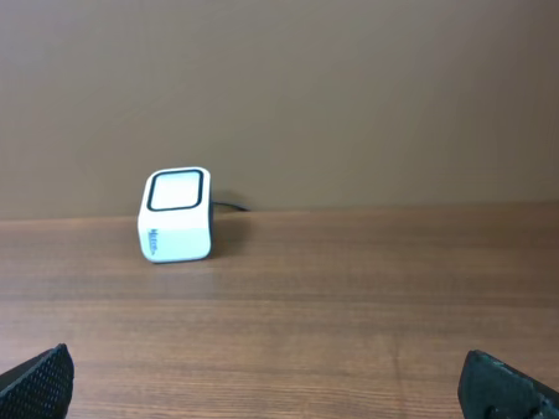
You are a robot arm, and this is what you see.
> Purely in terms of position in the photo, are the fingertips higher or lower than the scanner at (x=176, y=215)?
lower
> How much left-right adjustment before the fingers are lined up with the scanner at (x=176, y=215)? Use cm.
11.5 left
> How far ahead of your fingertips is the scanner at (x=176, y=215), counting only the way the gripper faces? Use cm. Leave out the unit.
39.0
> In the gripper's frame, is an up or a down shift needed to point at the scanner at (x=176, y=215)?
down
